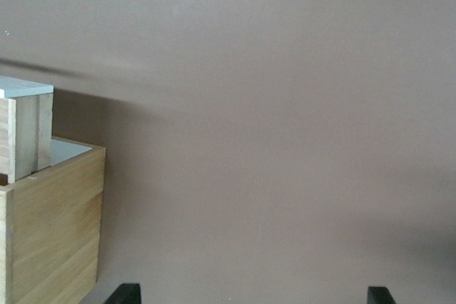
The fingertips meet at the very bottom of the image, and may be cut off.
Distance, please: fingertips to the box at x=29, y=229. (Unit: mm) -> 420 mm.
